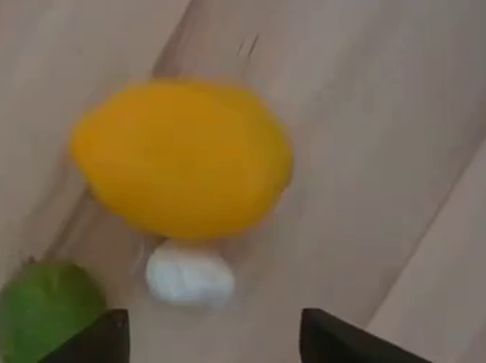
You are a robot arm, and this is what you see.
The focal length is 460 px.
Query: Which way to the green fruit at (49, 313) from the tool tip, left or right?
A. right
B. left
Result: B
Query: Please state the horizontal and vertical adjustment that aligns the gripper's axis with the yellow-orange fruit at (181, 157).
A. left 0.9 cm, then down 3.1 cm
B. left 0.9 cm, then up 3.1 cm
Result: B
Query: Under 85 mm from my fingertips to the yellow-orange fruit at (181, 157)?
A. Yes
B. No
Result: A
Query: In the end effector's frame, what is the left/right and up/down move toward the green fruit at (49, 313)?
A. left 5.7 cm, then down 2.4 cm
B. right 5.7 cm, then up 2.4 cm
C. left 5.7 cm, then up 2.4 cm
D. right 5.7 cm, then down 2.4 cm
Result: A
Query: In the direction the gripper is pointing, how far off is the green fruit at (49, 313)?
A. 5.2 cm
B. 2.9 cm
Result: A
